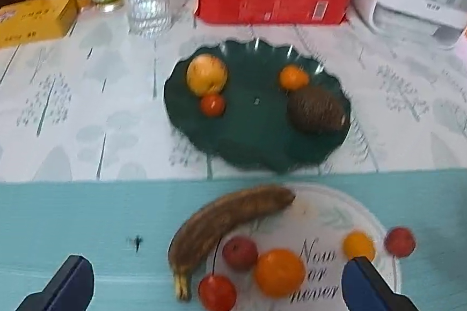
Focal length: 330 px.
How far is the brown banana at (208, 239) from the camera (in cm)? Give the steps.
True span ≈ 12.7 cm
Edge pixels: (172, 273), (269, 184)
Span in the image = √((269 - 172)² + (273 - 184)²) = 132 px
Distance from the camera = focal length × true span / span in the image = 330 × 12.7 / 132 = 31.8 cm
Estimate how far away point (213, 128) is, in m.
0.396
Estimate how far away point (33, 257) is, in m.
0.301
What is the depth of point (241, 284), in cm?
29.6
